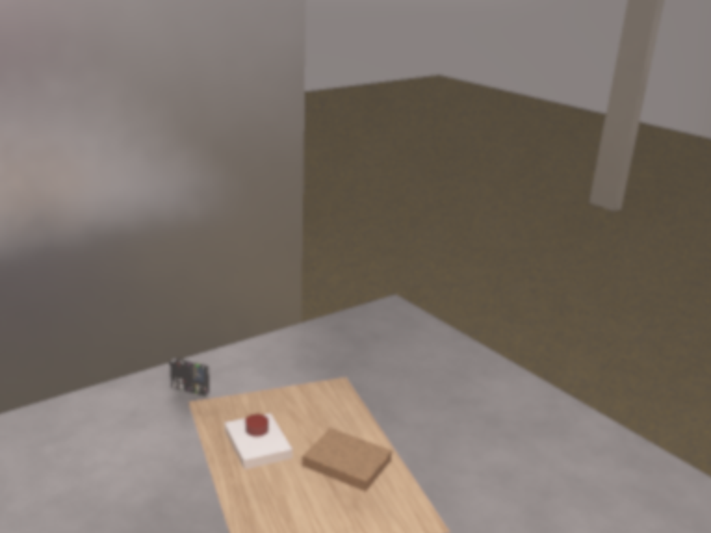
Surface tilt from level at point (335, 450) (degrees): 0°
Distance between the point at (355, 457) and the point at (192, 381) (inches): 9.6in
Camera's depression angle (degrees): 24°
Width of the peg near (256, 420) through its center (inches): 1.1in
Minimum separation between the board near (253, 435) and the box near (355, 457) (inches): 0.7in
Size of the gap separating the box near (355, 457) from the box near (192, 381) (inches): 6.9in
